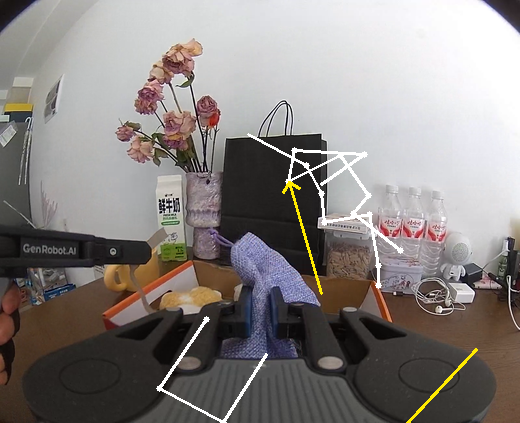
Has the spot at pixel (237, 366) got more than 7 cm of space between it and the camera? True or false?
False.
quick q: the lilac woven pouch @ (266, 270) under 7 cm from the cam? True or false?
False.
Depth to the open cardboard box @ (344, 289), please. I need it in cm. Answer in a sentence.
The depth is 37.0 cm.
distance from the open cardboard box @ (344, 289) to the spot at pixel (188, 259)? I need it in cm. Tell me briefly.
Close to 44.3 cm.
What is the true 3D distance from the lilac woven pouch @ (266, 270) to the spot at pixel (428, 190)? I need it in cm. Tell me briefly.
~55.1 cm
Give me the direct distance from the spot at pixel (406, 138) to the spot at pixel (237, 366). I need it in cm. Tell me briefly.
~63.4 cm
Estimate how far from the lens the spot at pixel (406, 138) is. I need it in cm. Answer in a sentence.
The camera is 49.1 cm from the spot at pixel (406, 138).
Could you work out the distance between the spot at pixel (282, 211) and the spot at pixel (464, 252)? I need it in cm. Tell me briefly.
Straight line: 46.5 cm.
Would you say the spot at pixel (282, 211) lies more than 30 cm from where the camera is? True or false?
True.
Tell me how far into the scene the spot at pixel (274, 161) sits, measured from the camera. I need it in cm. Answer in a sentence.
The spot at pixel (274, 161) sits about 53.6 cm away.
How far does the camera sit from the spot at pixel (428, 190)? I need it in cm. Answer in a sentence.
The camera is 49.1 cm from the spot at pixel (428, 190).
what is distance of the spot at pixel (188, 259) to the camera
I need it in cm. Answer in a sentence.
It's 65.5 cm away.
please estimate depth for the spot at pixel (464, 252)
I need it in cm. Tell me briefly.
Depth: 42.4 cm.
